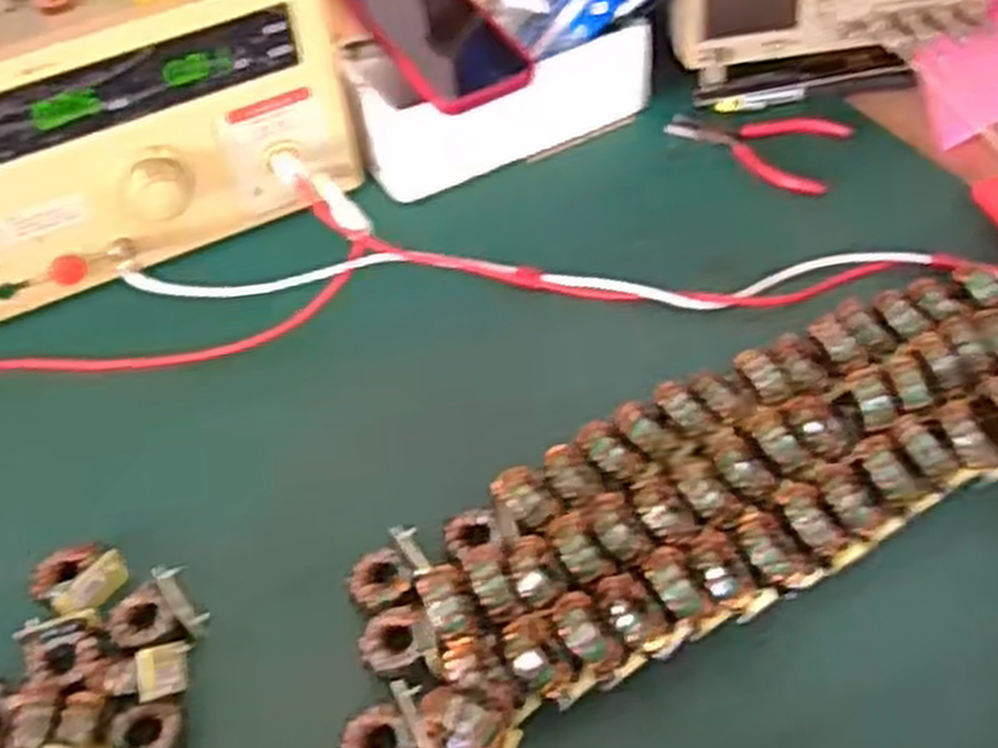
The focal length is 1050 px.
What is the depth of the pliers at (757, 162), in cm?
75.4
